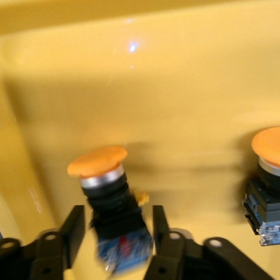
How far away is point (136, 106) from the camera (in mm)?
148

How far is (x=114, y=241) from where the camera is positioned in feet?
0.473

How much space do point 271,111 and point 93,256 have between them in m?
0.190

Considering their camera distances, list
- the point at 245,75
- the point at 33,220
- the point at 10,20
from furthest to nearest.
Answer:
the point at 33,220 > the point at 245,75 > the point at 10,20

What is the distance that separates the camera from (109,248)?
0.474ft

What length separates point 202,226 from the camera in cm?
19.2

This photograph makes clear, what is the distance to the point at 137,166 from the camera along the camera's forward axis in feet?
0.548

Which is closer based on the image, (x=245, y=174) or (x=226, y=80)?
(x=226, y=80)

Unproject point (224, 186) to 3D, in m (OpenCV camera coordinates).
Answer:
(0.064, 0.036, 0.175)

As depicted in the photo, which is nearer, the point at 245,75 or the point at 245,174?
the point at 245,75

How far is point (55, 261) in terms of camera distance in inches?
3.48

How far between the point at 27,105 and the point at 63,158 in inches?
1.75

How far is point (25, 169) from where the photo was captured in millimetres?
153

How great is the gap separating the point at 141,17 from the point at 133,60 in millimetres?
23

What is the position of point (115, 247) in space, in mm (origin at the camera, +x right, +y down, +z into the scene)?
(-16, 70, 145)

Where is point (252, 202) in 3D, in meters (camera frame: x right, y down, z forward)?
(0.081, 0.045, 0.166)

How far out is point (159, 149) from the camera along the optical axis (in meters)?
0.161

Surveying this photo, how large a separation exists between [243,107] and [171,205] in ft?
0.297

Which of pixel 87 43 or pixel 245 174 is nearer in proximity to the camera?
pixel 87 43

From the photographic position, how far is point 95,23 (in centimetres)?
12.7

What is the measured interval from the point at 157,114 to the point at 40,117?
79 mm

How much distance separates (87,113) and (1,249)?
8.9cm

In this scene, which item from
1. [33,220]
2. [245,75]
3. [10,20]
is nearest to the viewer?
[10,20]
